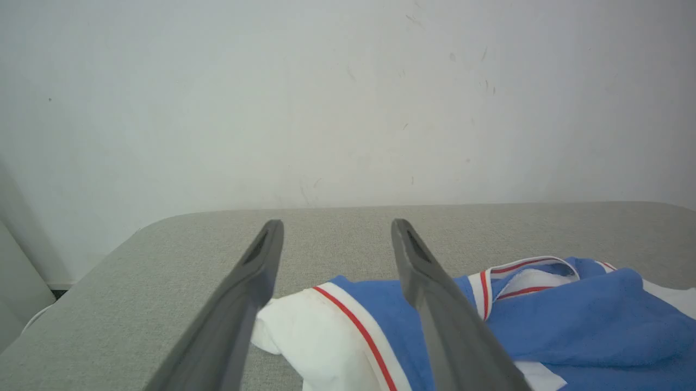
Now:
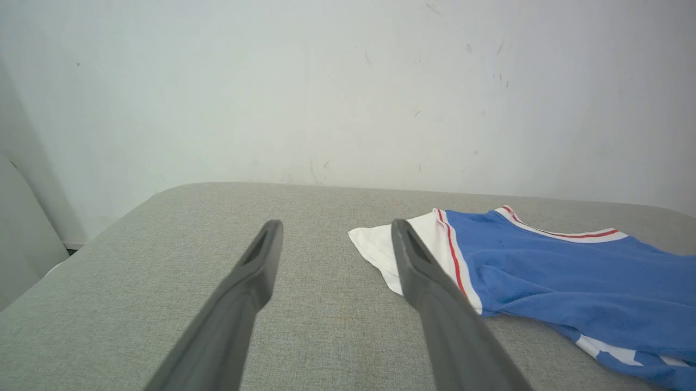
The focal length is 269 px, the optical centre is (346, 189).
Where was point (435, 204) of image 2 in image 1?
[432, 219]
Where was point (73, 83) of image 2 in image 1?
[46, 120]
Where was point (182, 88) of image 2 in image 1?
[161, 117]
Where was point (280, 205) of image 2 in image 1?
hidden
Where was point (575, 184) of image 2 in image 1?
[570, 184]
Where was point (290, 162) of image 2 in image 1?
[279, 184]
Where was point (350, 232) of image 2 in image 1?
[346, 263]
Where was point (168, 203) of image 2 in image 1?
[150, 242]
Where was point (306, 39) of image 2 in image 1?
[286, 59]
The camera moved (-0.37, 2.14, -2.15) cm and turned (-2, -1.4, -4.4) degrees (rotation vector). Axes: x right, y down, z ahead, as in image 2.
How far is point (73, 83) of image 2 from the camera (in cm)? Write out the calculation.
In image 1: (46, 120)
Lens distortion: too large to triangulate
Depth by eye ≈ 59.5 cm
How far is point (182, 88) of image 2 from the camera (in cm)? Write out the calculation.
In image 1: (161, 117)
Lens distortion: small
Without the rotation = (161, 117) rotated by (2, 1.4, 4.4) degrees = (175, 94)
Parallax in x = 175 − 182 = -7 px, too small to triangulate
Depth by eye ≈ 59.5 cm
